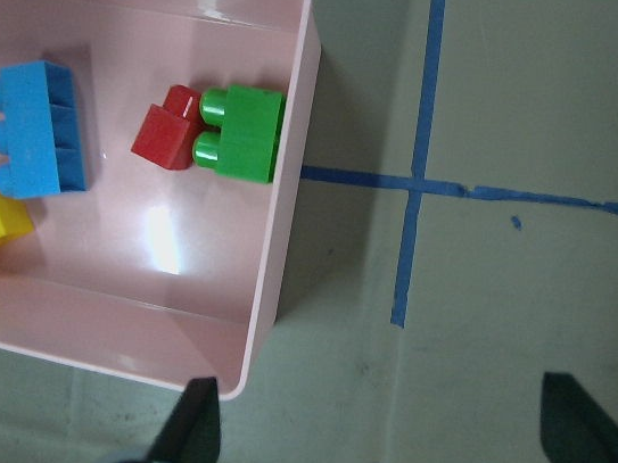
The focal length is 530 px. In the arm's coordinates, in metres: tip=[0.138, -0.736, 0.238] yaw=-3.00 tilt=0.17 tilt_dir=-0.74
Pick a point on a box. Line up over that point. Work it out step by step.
Box: at (145, 279)
Spot straight below the gripper: (391, 283)
Gap right in the picture: about -0.189 m
Gap up in the picture: about 0.004 m
Picture right, in the arm's axes = (cos(yaw), sin(yaw)) = (cos(-3.00), sin(-3.00)) = (-0.990, -0.141)
Picture up, in the arm's axes = (-sin(yaw), cos(yaw)) = (0.141, -0.990)
Move = gap right * picture right + gap up * picture up = -0.189 * (-0.990, -0.141) + 0.004 * (0.141, -0.990) = (0.188, 0.023) m
Target = tip + move = (0.138, -0.736) + (0.188, 0.023) = (0.326, -0.713) m
Length of the move = sqrt(0.188^2 + 0.023^2) = 0.189 m
Lined up to begin with (within 0.02 m)? 0.189 >= 0.02, so no
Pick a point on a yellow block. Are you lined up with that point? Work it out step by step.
Yellow block: at (0, 220)
Spot straight below the gripper: (391, 283)
Gap right in the picture: about -0.283 m
Gap up in the picture: about 0.051 m
Picture right, in the arm's axes = (cos(yaw), sin(yaw)) = (cos(-3.00), sin(-3.00)) = (-0.990, -0.141)
Picture up, in the arm's axes = (-sin(yaw), cos(yaw)) = (0.141, -0.990)
Move = gap right * picture right + gap up * picture up = -0.283 * (-0.990, -0.141) + 0.051 * (0.141, -0.990) = (0.287, -0.011) m
Target = tip + move = (0.138, -0.736) + (0.287, -0.011) = (0.425, -0.747) m
Length of the move = sqrt(0.287^2 + (-0.011)^2) = 0.287 m
Lined up (within 0.02 m)? 0.287 >= 0.02, so no
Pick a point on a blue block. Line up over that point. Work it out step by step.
Blue block: at (38, 134)
Spot straight below the gripper: (391, 283)
Gap right in the picture: about -0.246 m
Gap up in the picture: about 0.111 m
Picture right, in the arm's axes = (cos(yaw), sin(yaw)) = (cos(-3.00), sin(-3.00)) = (-0.990, -0.141)
Picture up, in the arm's axes = (-sin(yaw), cos(yaw)) = (0.141, -0.990)
Move = gap right * picture right + gap up * picture up = -0.246 * (-0.990, -0.141) + 0.111 * (0.141, -0.990) = (0.259, -0.075) m
Target = tip + move = (0.138, -0.736) + (0.259, -0.075) = (0.397, -0.811) m
Length of the move = sqrt(0.259^2 + (-0.075)^2) = 0.270 m
Lined up to begin with (within 0.02 m)? 0.270 >= 0.02, so no
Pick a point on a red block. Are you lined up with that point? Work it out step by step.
Red block: at (170, 131)
Spot straight below the gripper: (391, 283)
Gap right in the picture: about -0.152 m
Gap up in the picture: about 0.112 m
Picture right, in the arm's axes = (cos(yaw), sin(yaw)) = (cos(-3.00), sin(-3.00)) = (-0.990, -0.141)
Picture up, in the arm's axes = (-sin(yaw), cos(yaw)) = (0.141, -0.990)
Move = gap right * picture right + gap up * picture up = -0.152 * (-0.990, -0.141) + 0.112 * (0.141, -0.990) = (0.166, -0.089) m
Target = tip + move = (0.138, -0.736) + (0.166, -0.089) = (0.304, -0.825) m
Length of the move = sqrt(0.166^2 + (-0.089)^2) = 0.188 m
Lined up (within 0.02 m)? 0.188 >= 0.02, so no
